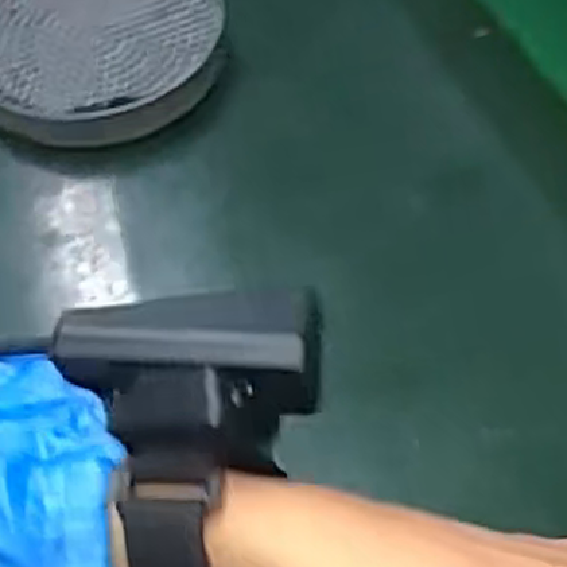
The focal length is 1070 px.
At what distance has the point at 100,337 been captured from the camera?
283mm

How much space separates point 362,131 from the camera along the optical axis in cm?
47.2

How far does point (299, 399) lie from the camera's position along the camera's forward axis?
29.0 cm

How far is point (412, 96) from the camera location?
0.477 metres

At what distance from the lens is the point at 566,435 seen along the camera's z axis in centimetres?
36.1

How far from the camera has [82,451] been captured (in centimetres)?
27.6

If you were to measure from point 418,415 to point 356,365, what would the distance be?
0.031 metres

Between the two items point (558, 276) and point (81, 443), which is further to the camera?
point (558, 276)

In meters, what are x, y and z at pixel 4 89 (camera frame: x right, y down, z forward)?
(-0.120, -0.083, 0.475)

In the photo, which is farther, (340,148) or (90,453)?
(340,148)

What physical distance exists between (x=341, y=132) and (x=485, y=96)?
0.065 m

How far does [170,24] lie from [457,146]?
14.2 cm

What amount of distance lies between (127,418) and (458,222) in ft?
0.668

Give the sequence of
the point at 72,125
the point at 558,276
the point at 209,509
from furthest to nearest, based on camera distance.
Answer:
the point at 72,125 > the point at 558,276 > the point at 209,509

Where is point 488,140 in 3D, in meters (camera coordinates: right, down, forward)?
(0.086, -0.060, 0.457)

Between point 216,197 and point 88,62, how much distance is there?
8.8 cm

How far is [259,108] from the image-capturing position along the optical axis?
0.469 m

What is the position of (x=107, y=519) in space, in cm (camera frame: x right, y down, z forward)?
(-4.5, 6.0, 26.8)

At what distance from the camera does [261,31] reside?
0.503 m

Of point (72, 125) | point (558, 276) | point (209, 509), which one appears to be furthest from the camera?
point (72, 125)

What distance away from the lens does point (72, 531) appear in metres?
0.262

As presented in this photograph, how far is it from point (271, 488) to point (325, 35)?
286 mm

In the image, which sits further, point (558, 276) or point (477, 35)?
point (477, 35)
